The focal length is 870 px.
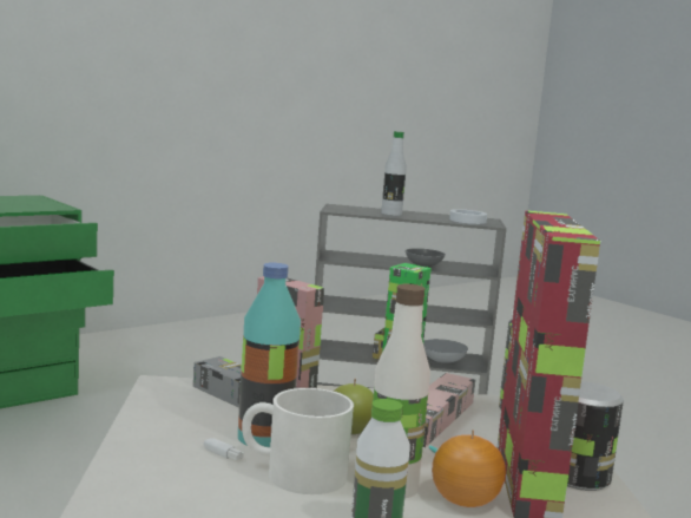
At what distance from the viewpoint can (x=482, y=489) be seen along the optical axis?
0.91 m

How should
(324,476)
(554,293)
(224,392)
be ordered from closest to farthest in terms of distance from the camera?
1. (554,293)
2. (324,476)
3. (224,392)

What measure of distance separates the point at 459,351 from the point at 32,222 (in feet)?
4.59

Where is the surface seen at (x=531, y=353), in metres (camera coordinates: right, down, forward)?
(0.194, 0.099, 0.904)

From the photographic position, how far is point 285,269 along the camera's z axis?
1.03 meters

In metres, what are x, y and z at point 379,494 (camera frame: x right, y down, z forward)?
(0.033, 0.230, 0.845)

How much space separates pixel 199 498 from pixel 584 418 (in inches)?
17.20

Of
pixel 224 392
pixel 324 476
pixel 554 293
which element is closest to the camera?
pixel 554 293

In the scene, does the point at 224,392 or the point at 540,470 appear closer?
the point at 540,470

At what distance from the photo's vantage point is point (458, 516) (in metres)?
0.92

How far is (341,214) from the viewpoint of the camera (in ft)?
7.81

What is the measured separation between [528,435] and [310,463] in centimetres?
23.4

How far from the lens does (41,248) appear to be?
247.1 centimetres

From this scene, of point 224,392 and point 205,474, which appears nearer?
point 205,474

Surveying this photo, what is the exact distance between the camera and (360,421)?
108.4 cm

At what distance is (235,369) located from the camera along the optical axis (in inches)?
47.62

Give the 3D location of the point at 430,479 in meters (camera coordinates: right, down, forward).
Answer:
(0.099, 0.255, 1.001)

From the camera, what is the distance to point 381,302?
101.20 inches

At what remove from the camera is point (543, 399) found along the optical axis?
0.89m

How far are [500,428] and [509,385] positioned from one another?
0.251 feet

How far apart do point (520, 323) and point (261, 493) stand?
0.35m

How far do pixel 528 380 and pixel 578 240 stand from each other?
158 mm
